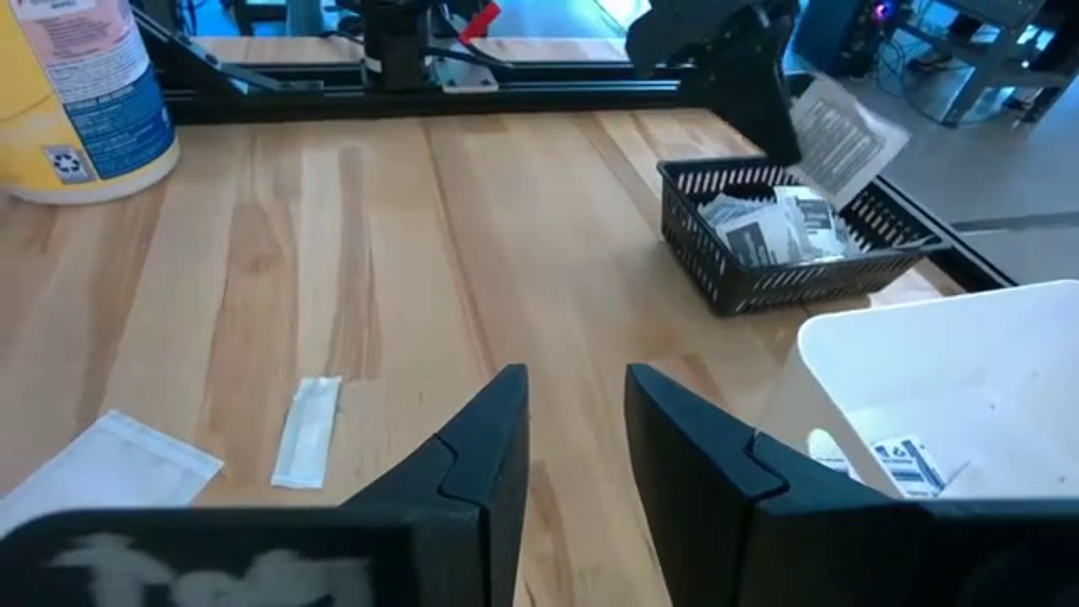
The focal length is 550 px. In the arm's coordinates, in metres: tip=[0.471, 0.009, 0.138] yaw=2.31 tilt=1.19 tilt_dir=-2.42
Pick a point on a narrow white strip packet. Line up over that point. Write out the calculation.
Narrow white strip packet: pixel (309, 422)
Where the gripper would land: below the image
Gap right in the image ≈ -0.112 m
Gap up in the image ≈ 0.085 m
Image right, in the arm's axes = (cos(yaw), sin(yaw)) = (cos(2.31), sin(2.31)) = (-0.674, 0.739)
Image up, in the arm's axes = (-sin(yaw), cos(yaw)) = (-0.739, -0.674)
Move = gap right × image right + gap up × image up = -0.112 × (-0.674, 0.739) + 0.085 × (-0.739, -0.674) = (0.013, -0.140) m
Target = tip + move = (0.471, 0.009) + (0.013, -0.140) = (0.484, -0.131) m
Length of the move = √(0.013² + (-0.140)²) = 0.141 m
Lined up to begin with (within 0.02 m)? 0.141 ≥ 0.02, so no
